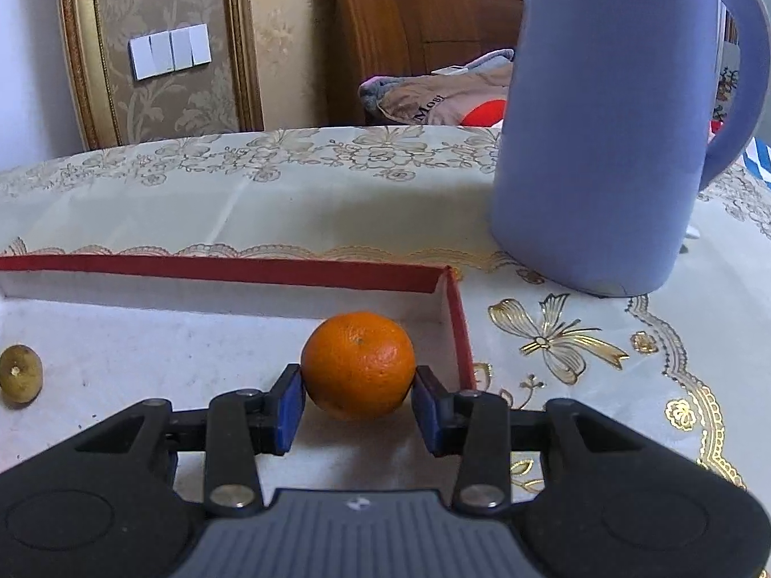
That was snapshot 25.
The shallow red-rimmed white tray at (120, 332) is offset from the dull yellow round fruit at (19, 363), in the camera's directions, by 1.5 inches right, 0.5 inches up and 1.9 inches forward.
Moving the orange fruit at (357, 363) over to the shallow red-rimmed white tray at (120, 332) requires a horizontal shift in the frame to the left.
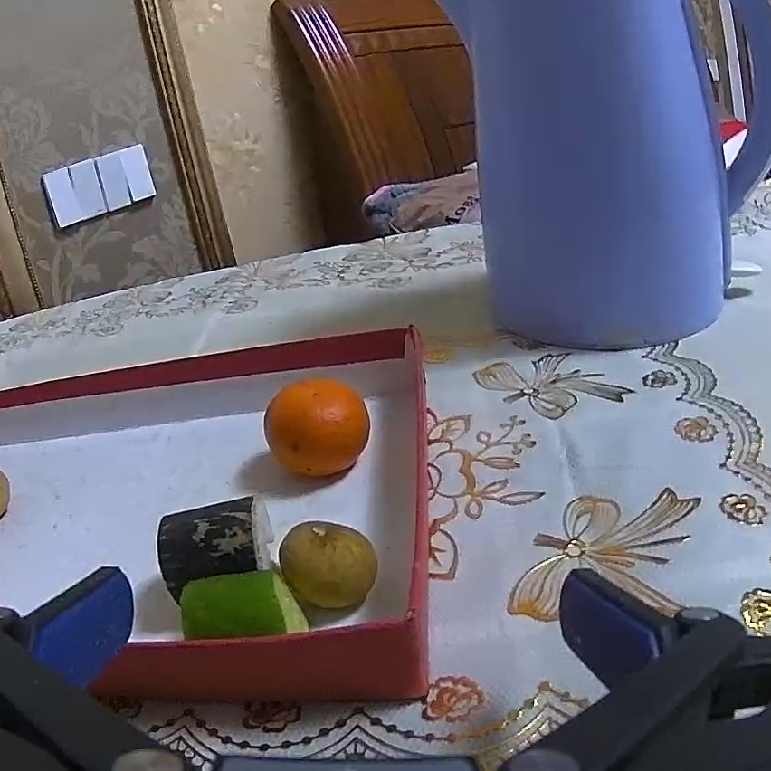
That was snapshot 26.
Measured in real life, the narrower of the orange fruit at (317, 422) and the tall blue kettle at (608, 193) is the orange fruit.
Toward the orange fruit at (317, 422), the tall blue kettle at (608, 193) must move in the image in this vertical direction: down.
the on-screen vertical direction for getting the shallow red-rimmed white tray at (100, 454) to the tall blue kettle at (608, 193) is up
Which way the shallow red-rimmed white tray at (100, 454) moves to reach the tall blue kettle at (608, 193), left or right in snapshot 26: right.
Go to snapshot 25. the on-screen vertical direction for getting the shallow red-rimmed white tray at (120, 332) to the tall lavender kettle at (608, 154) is up
